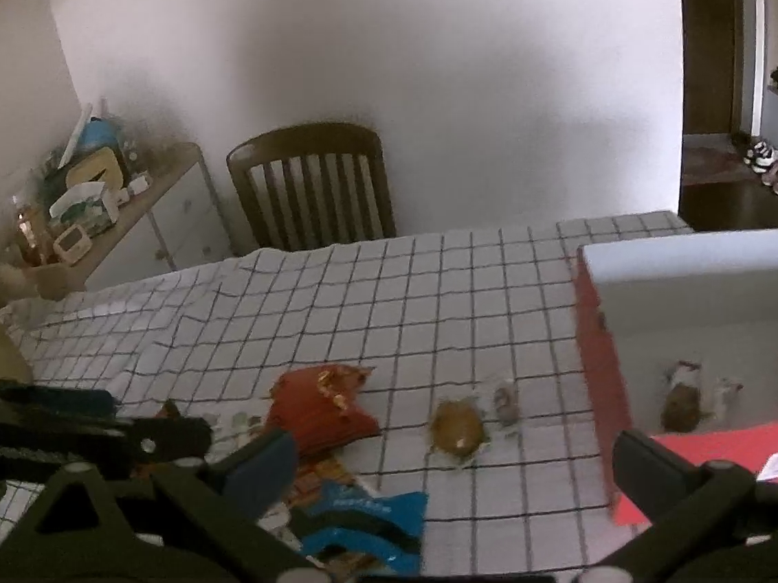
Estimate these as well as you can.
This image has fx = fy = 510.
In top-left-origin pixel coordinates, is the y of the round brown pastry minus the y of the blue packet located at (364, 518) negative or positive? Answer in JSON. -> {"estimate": "negative"}
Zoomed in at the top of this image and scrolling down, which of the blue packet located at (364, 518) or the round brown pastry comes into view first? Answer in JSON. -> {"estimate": "the round brown pastry"}
